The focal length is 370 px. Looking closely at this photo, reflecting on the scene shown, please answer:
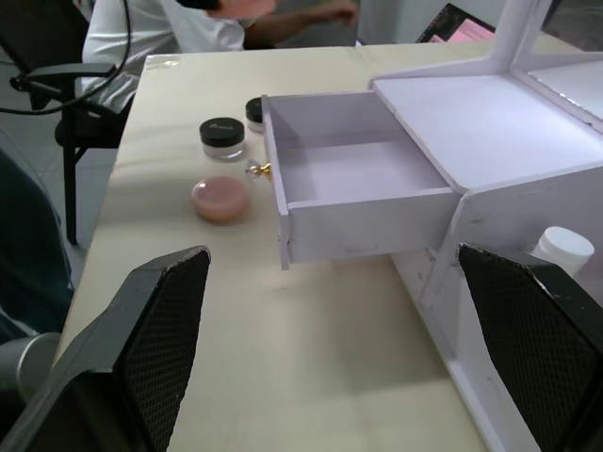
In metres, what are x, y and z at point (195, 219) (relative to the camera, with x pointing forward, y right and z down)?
(0.353, -0.101, -0.004)

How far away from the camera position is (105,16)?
943 millimetres

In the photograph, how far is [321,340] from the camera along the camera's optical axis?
0.263 m

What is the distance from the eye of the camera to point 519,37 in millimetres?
306

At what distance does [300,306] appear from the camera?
284 millimetres

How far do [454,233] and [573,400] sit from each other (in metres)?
0.161

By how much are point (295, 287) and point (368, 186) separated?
0.323 feet

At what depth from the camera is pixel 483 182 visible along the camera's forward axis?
0.667 ft

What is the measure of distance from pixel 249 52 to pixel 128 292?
706 mm

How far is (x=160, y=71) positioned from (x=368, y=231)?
55.4cm

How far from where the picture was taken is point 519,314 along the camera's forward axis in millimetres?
76

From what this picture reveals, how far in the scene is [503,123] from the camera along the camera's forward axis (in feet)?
0.839

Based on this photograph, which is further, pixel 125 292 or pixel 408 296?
pixel 408 296

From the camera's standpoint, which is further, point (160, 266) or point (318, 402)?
point (318, 402)

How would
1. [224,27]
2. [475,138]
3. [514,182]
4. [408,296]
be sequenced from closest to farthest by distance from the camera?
[514,182], [475,138], [408,296], [224,27]

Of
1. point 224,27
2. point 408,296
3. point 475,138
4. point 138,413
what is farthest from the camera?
point 224,27

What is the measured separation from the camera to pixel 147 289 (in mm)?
69

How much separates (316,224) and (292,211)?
17 mm

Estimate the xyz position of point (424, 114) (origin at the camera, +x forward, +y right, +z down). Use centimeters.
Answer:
(26.5, 8.9, -7.9)

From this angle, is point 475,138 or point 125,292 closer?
point 125,292

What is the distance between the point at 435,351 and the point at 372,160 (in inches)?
5.96

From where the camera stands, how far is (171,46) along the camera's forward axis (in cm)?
95.9

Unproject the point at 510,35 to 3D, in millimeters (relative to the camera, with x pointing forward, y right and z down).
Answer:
(305, 175, -159)
